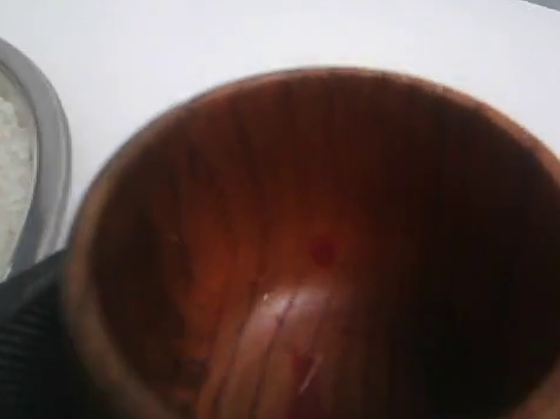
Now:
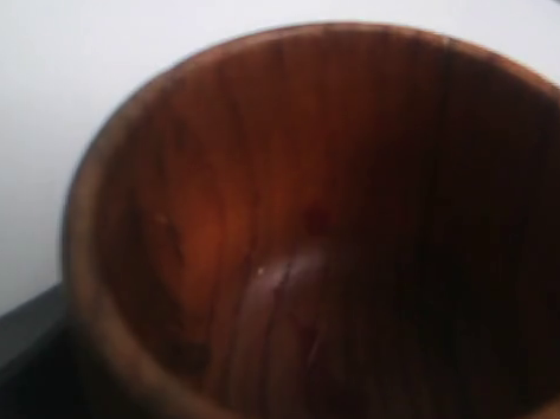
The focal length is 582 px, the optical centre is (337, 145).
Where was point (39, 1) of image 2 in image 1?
[163, 83]
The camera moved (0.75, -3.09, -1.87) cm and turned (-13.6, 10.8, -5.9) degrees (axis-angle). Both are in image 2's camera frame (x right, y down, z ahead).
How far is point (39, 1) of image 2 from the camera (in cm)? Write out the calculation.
Same point in image 1: (163, 83)
Lens distortion: small
With the camera's turn undone = (163, 83) rotated by (13.6, -10.8, 5.9) degrees = (35, -102)
Parallax in y = -102 - 1 = -103 px
Pixels from centre = -102 - 145 = -247 px
Depth = (focal length * move down - pixels from centre * move ahead) / parallax = (582 * (-3.09) - (-247) * (-1.87)) / (-103) = (-1798.38 - 461.89) / (-103) = -2260.27 / (-103) = 21.9 cm
